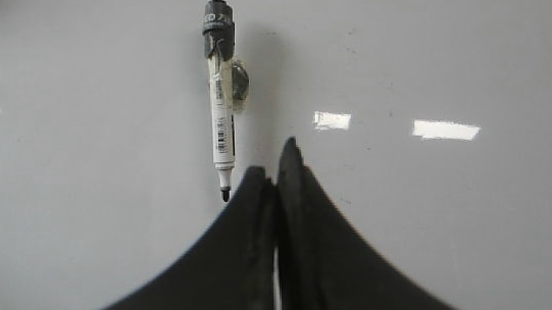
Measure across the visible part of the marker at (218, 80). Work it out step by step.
Real size ≈ 12.1 cm
Opposite edges: (218, 0), (218, 176)
Apparent size = 176 − 0 = 176 px
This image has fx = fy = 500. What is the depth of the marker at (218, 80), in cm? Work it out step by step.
Depth = focal length × real size ÷ apparent size = 500 × 12.1 ÷ 176 = 34.4 cm
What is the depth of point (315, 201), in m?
0.098
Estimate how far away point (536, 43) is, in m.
0.371
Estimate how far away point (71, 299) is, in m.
0.345
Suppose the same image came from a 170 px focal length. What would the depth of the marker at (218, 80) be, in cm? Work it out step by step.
Depth = focal length × real size ÷ apparent size = 170 × 12.1 ÷ 176 = 11.7 cm
